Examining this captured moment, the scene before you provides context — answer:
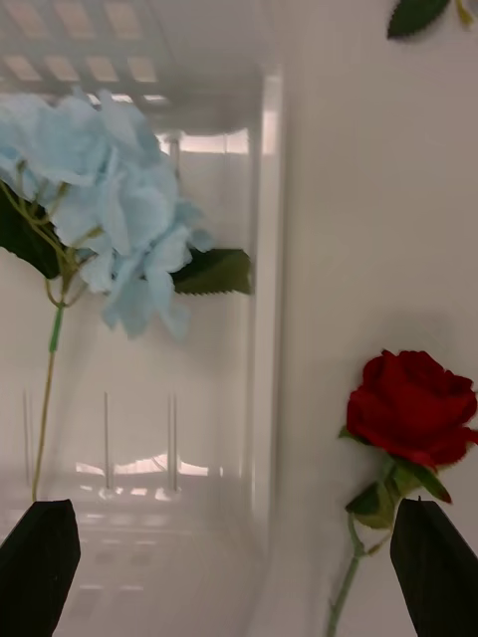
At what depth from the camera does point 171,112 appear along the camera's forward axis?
269 mm

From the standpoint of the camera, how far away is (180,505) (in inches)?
11.56

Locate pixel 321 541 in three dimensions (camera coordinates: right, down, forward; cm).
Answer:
(6.5, 17.4, 30.1)

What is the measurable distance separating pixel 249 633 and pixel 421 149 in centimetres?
39.1

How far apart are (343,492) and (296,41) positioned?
32.9 cm

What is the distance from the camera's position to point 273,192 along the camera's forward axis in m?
0.240

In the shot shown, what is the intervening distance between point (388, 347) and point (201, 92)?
22.1cm

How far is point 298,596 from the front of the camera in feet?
1.002

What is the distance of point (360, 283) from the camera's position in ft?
0.927

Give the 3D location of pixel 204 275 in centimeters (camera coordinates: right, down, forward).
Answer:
(-2.0, -2.8, 24.8)

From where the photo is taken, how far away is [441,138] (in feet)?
0.894

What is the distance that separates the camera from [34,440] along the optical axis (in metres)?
0.290

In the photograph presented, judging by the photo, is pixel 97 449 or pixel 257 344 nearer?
pixel 257 344

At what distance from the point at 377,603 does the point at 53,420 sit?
0.290m

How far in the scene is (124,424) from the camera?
0.946 feet

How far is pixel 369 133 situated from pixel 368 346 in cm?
15.2

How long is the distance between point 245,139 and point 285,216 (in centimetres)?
5.9

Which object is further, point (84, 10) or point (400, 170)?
point (400, 170)

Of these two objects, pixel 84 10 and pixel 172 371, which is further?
pixel 172 371

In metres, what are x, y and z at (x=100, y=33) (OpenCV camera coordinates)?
(-0.075, -0.157, 0.212)

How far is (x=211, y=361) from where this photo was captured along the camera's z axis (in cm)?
28.4
